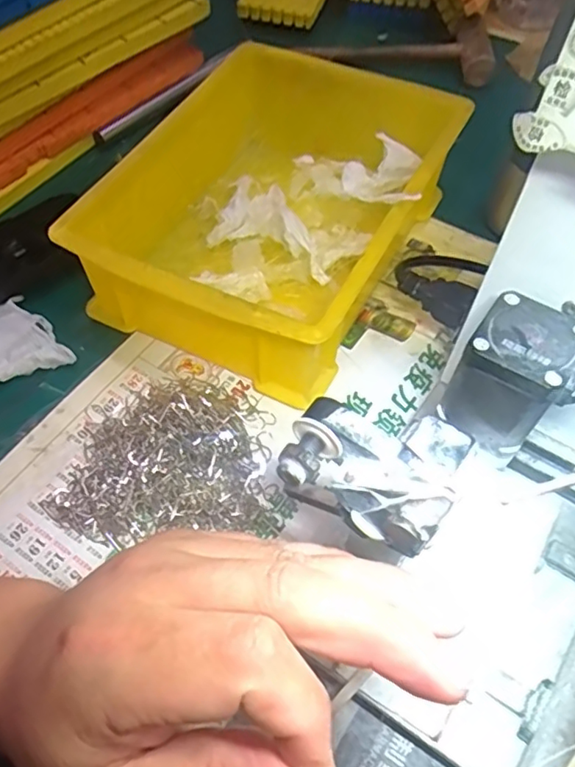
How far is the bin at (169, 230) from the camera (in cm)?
39.8
